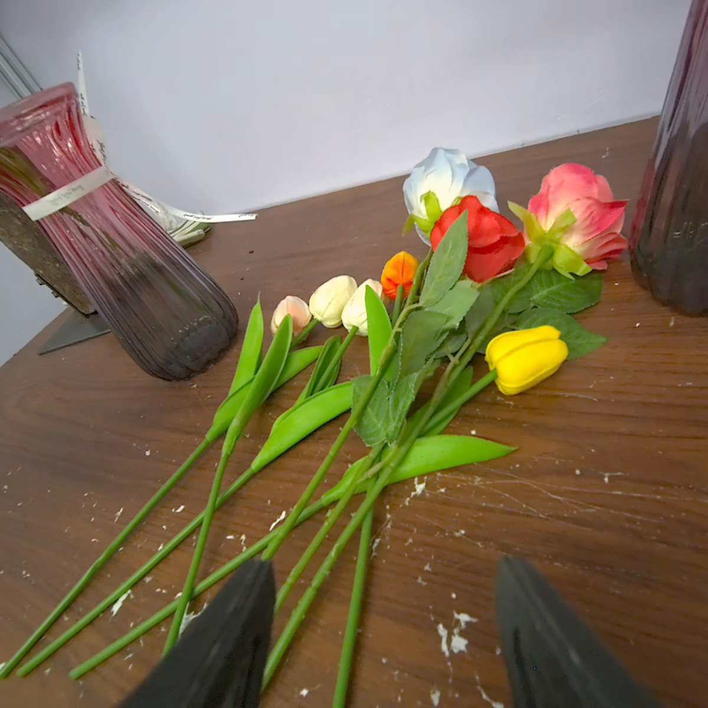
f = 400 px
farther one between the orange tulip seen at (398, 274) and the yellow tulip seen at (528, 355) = the orange tulip
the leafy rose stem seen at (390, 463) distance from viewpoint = 0.228 metres
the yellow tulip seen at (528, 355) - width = 0.041 metres
